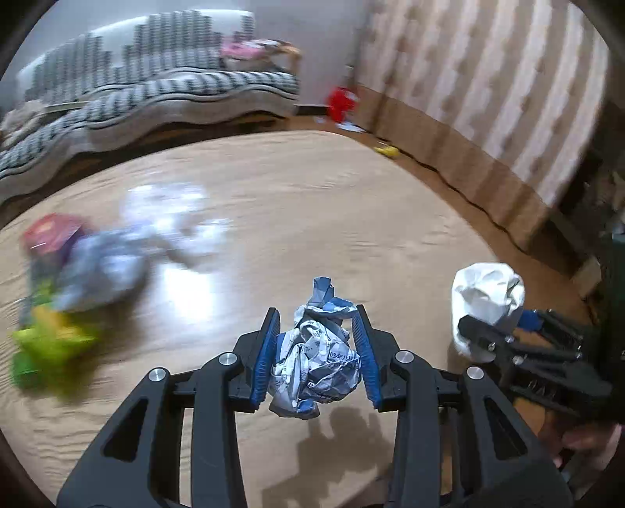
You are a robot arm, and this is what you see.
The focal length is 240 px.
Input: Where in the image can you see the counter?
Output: column 313, row 219
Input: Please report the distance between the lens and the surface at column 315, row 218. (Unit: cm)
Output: 30.0 cm
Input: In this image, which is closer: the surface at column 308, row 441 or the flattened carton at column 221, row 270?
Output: no flattened carton in view
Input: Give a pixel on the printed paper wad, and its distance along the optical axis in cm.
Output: column 316, row 364, 8.8 cm
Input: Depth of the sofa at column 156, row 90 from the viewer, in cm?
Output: 62.2 cm
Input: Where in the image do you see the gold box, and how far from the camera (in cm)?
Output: not in view
